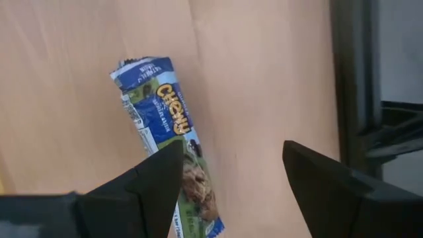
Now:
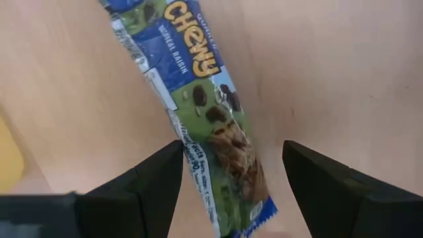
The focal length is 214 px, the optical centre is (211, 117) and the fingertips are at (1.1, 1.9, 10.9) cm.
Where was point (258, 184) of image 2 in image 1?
[212, 207]
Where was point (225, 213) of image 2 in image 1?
[188, 230]
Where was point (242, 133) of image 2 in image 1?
[202, 172]
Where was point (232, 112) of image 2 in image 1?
[196, 158]
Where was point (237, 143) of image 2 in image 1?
[198, 179]
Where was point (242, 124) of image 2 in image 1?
[203, 166]
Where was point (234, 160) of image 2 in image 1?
[196, 191]
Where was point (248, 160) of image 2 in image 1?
[206, 190]
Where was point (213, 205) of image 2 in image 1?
[180, 225]
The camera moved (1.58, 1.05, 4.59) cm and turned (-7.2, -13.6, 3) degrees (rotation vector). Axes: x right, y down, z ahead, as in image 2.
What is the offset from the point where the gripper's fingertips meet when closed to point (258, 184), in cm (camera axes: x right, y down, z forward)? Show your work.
Same point in image 1: (212, 207)
Lens distortion: small
Without the rotation = (212, 207) rotated by (7.2, 13.6, -3) degrees = (267, 177)
Parallax in x = 267 − 258 = 9 px, too small to triangulate
Depth ≈ 10.3 cm
Right of the camera = (x − centre x) × depth / focal length = (258 − 211) × 10.3 / 214 = 2.3 cm
Down from the camera = (y − centre y) × depth / focal length = (184 − 117) × 10.3 / 214 = 3.2 cm
Offset = (right, down, depth) − fingertips = (2.3, 3.2, 10.3) − (1.1, 1.9, 10.9) = (1.2, 1.3, -0.6) cm
Between the fingers? maybe
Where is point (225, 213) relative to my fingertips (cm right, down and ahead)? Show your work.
Same point in image 1: (188, 230)
Lens distortion: small
Without the rotation = (188, 230) rotated by (7.2, 13.6, -3) degrees = (244, 198)
Parallax in x = 244 − 225 = 19 px
Pixels from centre = 244 − 211 = 33 px
Depth = (focal length × move right − pixels from centre × move ahead) / parallax = (214 × 1.58 − 33 × 4.59) / 19 = (338.12 − 151.47) / 19 = 186.65 / 19 = 9.8 cm
Right of the camera = (x − centre x) × depth / focal length = (225 − 211) × 9.8 / 214 = 0.6 cm
Down from the camera = (y − centre y) × depth / focal length = (213 − 117) × 9.8 / 214 = 4.4 cm
Offset = (right, down, depth) − fingertips = (0.6, 4.4, 9.8) − (1.1, 1.9, 10.9) = (-0.5, 2.5, -1.1) cm
Between the fingers? no
